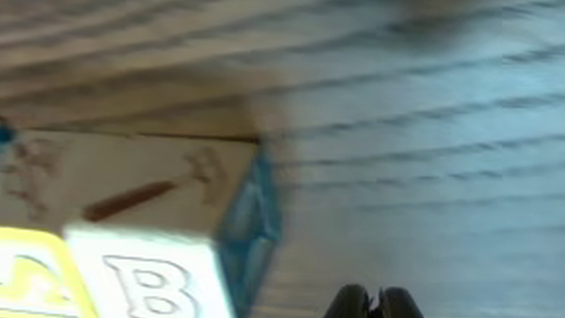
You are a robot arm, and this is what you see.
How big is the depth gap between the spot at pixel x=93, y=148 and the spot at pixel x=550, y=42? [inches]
1.7 inches
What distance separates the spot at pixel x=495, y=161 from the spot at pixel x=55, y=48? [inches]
3.7 inches
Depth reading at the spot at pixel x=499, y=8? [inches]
4.1 inches
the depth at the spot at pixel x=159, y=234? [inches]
4.9 inches
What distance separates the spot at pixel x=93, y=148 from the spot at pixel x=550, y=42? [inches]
3.9 inches
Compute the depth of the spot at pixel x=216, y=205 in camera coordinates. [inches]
5.0 inches
